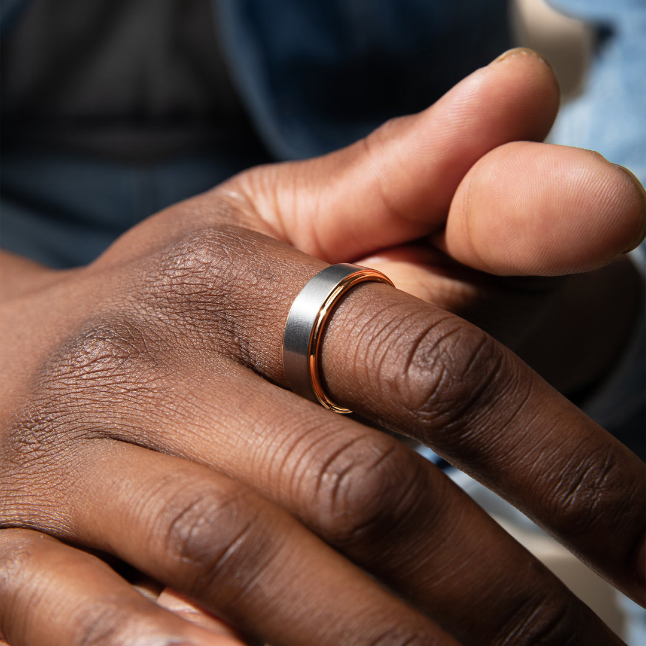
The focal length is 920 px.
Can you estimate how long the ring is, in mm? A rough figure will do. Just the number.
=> 21
